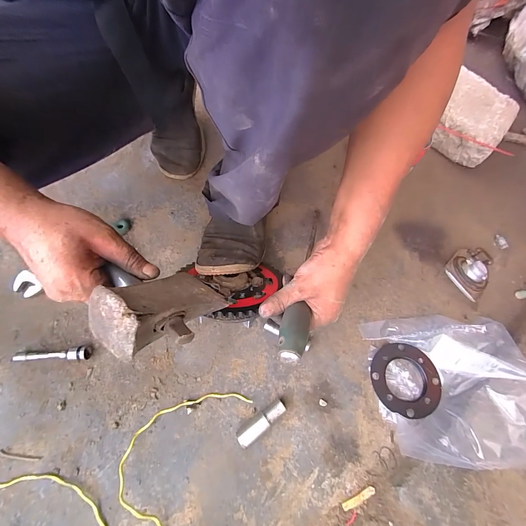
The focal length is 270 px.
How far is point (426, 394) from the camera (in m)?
0.406
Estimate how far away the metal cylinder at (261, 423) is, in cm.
39.1
